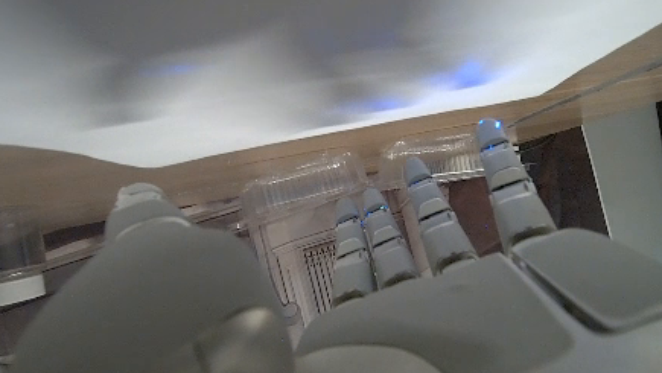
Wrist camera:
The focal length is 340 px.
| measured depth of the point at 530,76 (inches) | 7.3 |
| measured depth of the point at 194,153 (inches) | 9.2 |
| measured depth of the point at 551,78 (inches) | 7.7 |
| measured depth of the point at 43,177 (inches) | 9.2 |
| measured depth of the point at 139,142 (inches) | 7.4 |
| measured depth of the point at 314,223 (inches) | 29.7 |
